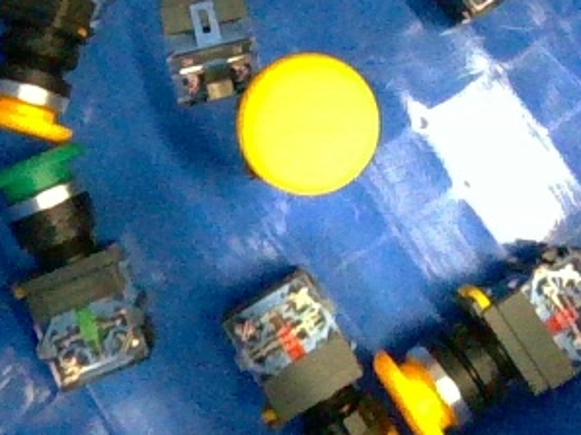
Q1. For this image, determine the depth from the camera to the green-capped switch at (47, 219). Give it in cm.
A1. Close to 25.4 cm.

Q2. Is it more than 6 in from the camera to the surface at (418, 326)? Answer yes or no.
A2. Yes.

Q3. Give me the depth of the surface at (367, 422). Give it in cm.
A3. The camera is 26.4 cm from the surface at (367, 422).

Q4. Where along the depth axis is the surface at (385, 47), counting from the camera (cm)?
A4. Depth: 29.0 cm.

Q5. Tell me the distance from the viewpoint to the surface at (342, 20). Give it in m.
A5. Its depth is about 0.289 m.

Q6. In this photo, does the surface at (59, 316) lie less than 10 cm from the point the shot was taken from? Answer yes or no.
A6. No.

